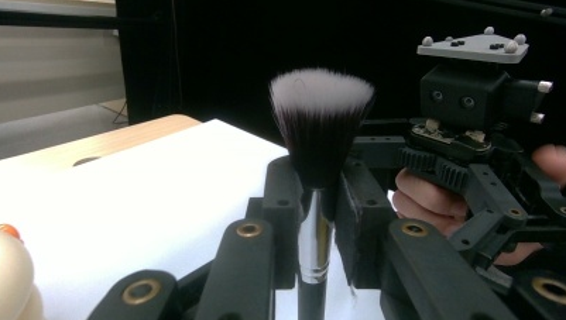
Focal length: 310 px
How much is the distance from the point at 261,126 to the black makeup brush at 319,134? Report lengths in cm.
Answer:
124.4 centimetres
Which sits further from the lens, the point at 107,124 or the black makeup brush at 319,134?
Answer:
The point at 107,124
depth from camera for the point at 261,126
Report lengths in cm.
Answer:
131.3 centimetres
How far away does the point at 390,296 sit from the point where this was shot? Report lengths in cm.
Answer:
7.2 centimetres
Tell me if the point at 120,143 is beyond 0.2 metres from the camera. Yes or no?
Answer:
Yes
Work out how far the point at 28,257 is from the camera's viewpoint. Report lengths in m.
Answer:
0.173 metres
